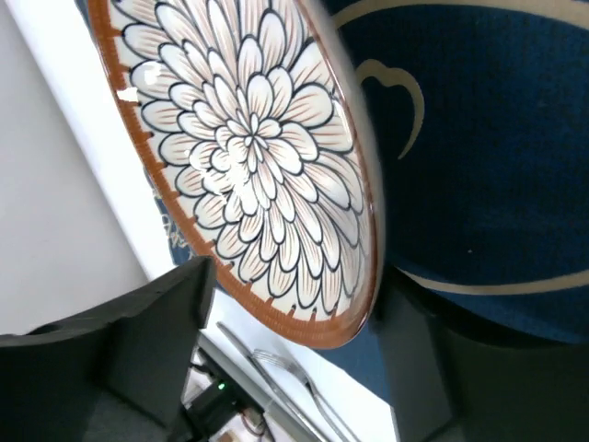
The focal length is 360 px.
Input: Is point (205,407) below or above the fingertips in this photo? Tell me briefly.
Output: In the photo, point (205,407) is below the fingertips.
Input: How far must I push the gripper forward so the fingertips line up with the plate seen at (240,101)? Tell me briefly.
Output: That'd be 2.9 in.
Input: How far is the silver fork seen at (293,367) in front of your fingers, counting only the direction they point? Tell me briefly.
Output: Approximately 1.1 in.
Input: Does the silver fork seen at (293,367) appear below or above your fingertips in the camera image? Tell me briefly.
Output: In the camera image, the silver fork seen at (293,367) is below the fingertips.
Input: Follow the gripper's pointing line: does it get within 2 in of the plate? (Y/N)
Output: Y
